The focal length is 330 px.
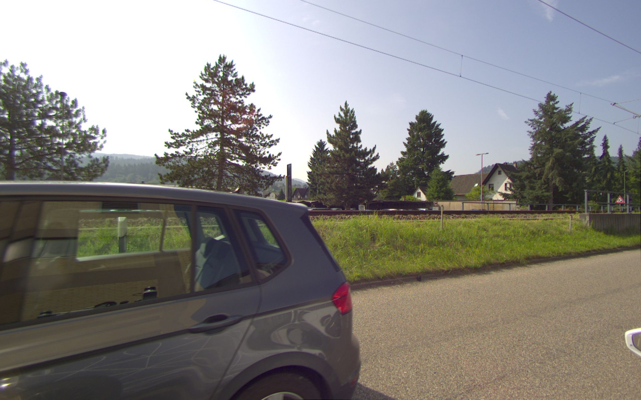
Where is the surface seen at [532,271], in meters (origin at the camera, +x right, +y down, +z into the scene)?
(4.69, 1.50, 7.36)

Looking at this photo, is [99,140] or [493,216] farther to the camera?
[99,140]

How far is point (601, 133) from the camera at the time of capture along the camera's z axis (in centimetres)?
6533

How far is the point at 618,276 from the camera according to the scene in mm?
7052

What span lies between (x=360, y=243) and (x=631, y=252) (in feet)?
42.0

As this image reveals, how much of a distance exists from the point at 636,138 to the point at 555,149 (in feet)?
158

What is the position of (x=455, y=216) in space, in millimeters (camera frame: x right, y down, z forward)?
(4577, 477, 11308)

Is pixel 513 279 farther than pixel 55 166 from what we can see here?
No

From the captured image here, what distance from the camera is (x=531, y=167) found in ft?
173

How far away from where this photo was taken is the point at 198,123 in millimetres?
20808

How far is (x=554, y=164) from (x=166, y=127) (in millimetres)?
50829

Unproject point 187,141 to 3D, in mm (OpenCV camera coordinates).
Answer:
(-9465, -4094, 23044)

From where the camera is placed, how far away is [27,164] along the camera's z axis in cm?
2106

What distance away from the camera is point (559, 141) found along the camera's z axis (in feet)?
159

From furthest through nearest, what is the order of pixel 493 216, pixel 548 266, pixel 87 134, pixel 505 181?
1. pixel 505 181
2. pixel 87 134
3. pixel 493 216
4. pixel 548 266

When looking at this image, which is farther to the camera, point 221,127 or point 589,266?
point 221,127

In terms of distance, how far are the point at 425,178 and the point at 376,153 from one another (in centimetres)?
5428

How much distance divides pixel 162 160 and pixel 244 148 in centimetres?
550

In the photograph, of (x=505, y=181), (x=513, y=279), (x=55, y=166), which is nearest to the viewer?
(x=513, y=279)

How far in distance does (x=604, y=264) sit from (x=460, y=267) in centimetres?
438

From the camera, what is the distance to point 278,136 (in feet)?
84.9

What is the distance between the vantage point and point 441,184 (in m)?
63.2

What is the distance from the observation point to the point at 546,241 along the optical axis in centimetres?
1035
